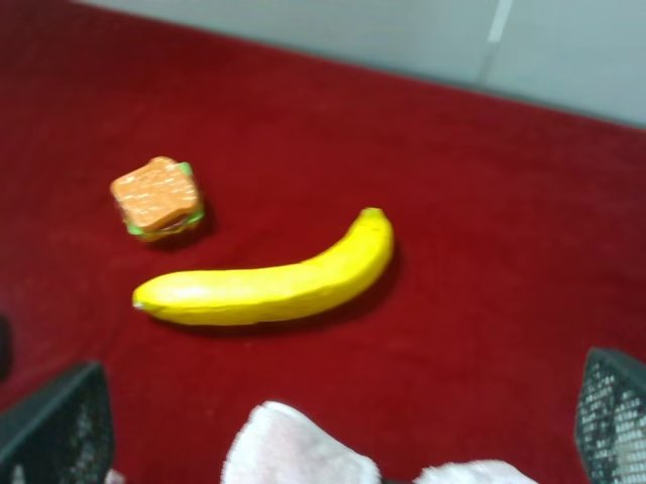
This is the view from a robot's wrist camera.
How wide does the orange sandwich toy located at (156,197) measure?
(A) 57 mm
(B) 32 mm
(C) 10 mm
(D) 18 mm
A
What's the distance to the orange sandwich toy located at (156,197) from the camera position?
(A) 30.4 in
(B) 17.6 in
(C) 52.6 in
B
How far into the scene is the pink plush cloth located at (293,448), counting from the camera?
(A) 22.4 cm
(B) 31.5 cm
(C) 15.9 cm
B
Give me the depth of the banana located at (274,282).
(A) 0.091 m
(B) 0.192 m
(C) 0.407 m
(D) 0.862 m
C
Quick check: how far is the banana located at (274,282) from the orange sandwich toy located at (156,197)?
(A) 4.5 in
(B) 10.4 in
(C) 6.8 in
A
